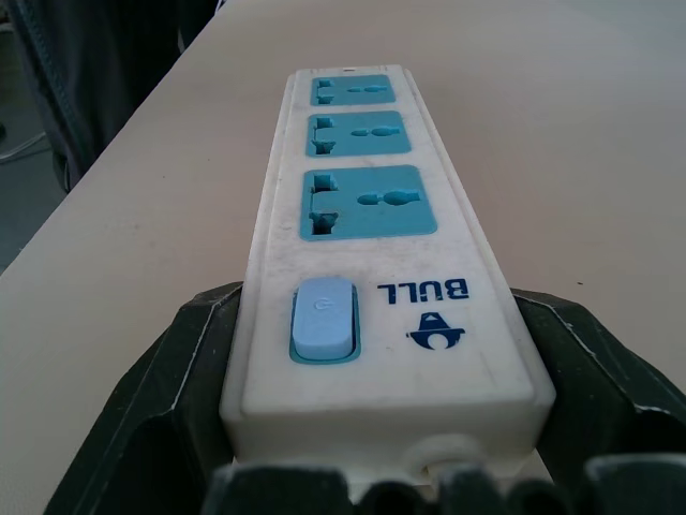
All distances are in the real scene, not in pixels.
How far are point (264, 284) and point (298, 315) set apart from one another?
1.5cm

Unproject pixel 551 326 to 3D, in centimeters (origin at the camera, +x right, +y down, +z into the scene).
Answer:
(3.7, 1.2, 7.3)

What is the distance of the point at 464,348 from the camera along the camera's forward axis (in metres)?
0.073

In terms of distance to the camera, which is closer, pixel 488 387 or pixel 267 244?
pixel 488 387

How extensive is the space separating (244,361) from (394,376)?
0.026m

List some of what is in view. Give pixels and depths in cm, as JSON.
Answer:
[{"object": "power strip", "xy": [370, 215], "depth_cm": 10.4}]

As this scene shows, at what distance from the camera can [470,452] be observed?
0.073 metres

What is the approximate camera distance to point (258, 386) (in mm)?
69

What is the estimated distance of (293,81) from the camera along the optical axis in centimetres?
18.4

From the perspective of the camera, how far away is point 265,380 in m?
0.070

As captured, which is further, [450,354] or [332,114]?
[332,114]

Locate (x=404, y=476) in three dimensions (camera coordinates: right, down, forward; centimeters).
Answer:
(1.2, 4.0, 7.8)

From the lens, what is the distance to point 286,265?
9.2cm

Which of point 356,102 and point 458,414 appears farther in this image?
point 356,102

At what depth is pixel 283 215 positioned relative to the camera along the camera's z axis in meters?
0.107

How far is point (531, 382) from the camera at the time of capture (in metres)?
0.068

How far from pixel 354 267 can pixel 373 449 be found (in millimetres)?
35

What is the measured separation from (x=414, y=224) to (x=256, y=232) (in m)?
0.038
